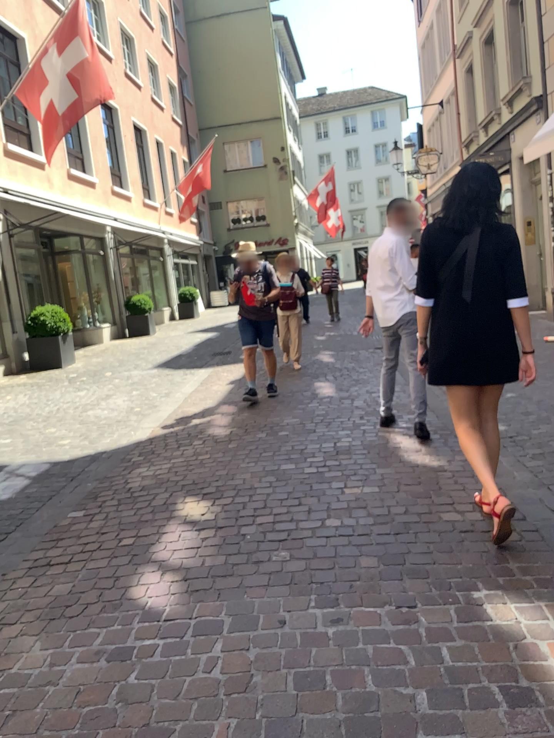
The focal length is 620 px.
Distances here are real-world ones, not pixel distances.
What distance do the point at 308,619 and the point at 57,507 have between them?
2171 millimetres

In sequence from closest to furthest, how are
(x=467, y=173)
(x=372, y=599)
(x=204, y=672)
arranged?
(x=204, y=672) < (x=372, y=599) < (x=467, y=173)

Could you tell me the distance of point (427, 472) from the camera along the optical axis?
12.6 ft

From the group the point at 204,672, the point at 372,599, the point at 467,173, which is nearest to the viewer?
the point at 204,672

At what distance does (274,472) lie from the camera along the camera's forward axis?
4.09 meters

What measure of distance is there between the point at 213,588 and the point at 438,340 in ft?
4.94

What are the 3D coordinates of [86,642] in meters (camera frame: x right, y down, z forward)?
(-0.72, 1.03, 2.32)

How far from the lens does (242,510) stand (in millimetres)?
3453

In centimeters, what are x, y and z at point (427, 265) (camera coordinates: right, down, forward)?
(70, -48, 292)

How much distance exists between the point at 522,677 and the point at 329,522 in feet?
4.49

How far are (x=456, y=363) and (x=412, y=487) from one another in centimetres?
100

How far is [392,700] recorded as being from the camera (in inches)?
72.7

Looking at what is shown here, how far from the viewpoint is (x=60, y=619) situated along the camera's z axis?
2520mm

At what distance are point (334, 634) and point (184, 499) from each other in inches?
68.5

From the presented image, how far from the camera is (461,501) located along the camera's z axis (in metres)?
3.34

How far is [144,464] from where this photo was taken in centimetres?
459

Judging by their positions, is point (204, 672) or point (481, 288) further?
point (481, 288)

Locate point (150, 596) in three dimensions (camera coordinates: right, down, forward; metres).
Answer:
(-0.54, 0.97, 2.60)

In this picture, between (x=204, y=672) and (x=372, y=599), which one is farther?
(x=372, y=599)

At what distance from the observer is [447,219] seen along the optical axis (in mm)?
2840

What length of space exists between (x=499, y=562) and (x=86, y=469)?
3050mm

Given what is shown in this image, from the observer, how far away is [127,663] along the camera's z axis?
2.16 m
